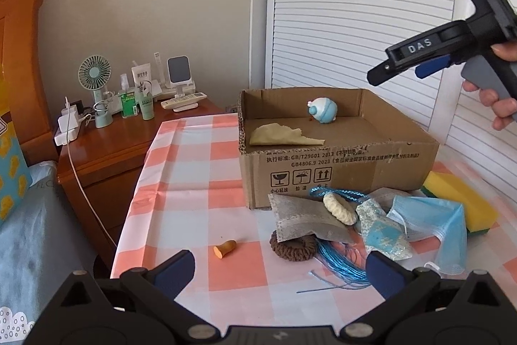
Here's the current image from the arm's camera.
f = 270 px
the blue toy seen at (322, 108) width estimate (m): 0.05
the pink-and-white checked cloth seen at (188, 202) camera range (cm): 31
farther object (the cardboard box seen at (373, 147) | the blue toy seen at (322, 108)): blue toy
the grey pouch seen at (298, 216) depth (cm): 26
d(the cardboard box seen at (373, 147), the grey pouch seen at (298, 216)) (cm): 11
